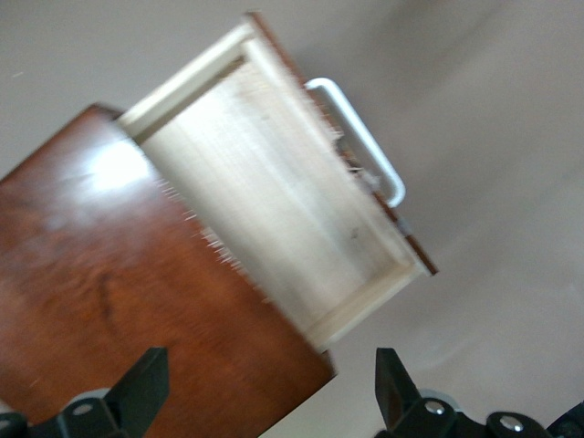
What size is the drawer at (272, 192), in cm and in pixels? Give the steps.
True span ≈ 32.6 cm
Edges: (184, 66), (362, 319)
Span in pixels = sqrt((362 - 184)^2 + (319 - 66)^2) = 309 px
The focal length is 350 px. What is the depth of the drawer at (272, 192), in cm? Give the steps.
Depth = focal length * true span / span in pixels = 350 * 32.6 / 309 = 36.9 cm
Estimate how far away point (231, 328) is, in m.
0.34
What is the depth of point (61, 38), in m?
0.47
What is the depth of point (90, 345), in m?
0.33
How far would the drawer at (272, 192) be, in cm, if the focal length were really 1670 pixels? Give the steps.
Depth = focal length * true span / span in pixels = 1670 * 32.6 / 309 = 176.2 cm
